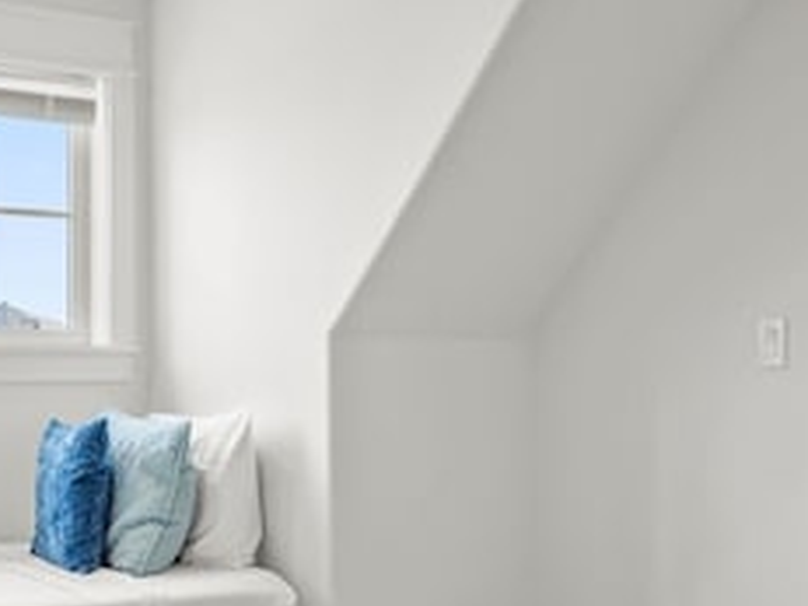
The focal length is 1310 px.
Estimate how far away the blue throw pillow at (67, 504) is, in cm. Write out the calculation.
Opposite edges: (76, 421), (70, 572)
Physical span ≈ 35.3 cm
Span in the image = √((76 − 70)² + (572 − 421)²) = 151 px
Depth = focal length × physical span / span in the image = 1310 × 35.3 / 151 = 306.2 cm
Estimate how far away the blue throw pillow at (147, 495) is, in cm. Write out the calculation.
Opposite edges: (152, 414), (152, 575)
Physical span ≈ 37.5 cm
Span in the image = 575 − 414 = 161 px
Depth = focal length × physical span / span in the image = 1310 × 37.5 / 161 = 305.1 cm
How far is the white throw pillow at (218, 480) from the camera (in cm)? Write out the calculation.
Opposite edges: (230, 412), (222, 569)
Physical span ≈ 37.2 cm
Span in the image = √((230 − 222)² + (569 − 412)²) = 157 px
Depth = focal length × physical span / span in the image = 1310 × 37.2 / 157 = 310.4 cm
